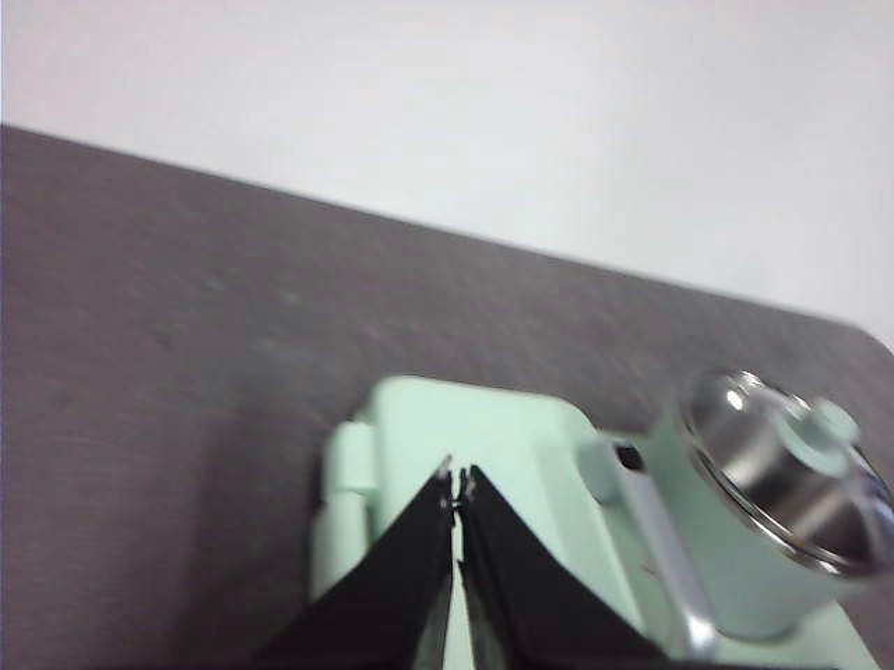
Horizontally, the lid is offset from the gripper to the right.
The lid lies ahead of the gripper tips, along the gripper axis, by 24.3 centimetres.
